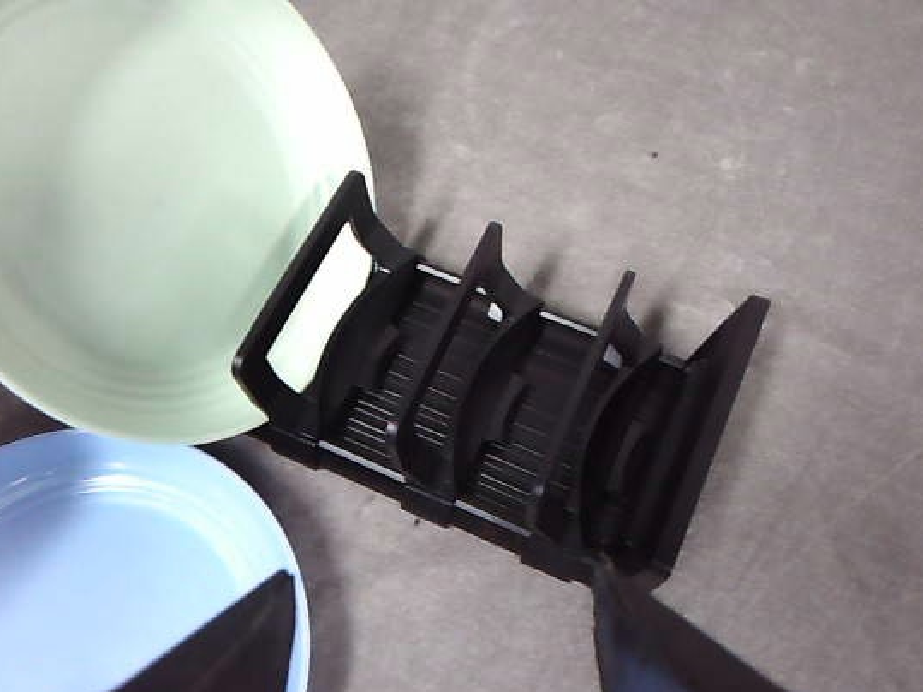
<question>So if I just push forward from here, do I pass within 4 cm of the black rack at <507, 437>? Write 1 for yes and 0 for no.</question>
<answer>0</answer>
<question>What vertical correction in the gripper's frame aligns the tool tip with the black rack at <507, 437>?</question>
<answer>down 6.8 cm</answer>
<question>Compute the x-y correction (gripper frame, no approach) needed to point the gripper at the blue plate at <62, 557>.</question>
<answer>left 16.8 cm, down 11.4 cm</answer>
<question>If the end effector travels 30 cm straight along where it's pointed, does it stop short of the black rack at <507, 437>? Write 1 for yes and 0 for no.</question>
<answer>0</answer>
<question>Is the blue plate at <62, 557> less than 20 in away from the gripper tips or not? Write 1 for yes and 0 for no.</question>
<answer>1</answer>
